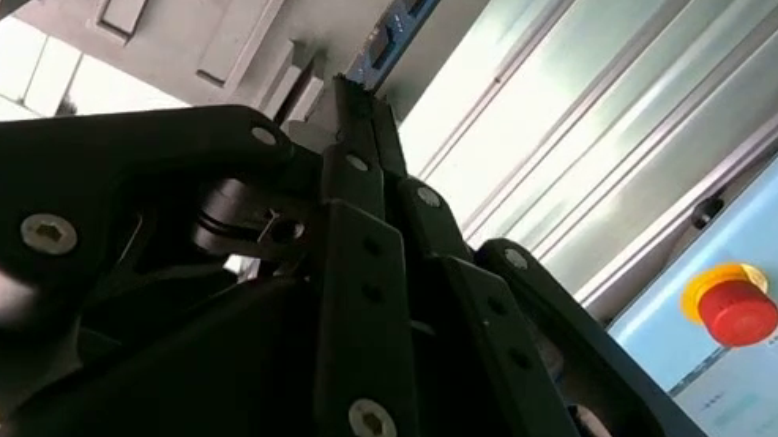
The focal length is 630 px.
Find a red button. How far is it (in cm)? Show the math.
Pixel: (740, 316)
Edges: (712, 289), (763, 340)
Size in pixels = √((763 - 712)² + (340 - 289)²) = 72 px
True size ≈ 3.0 cm
Distance = focal length · true size / size in pixels = 630 · 3.0 / 72 = 26.2 cm
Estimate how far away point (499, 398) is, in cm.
7.6
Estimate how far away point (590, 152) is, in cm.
28.8
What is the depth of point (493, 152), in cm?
29.0
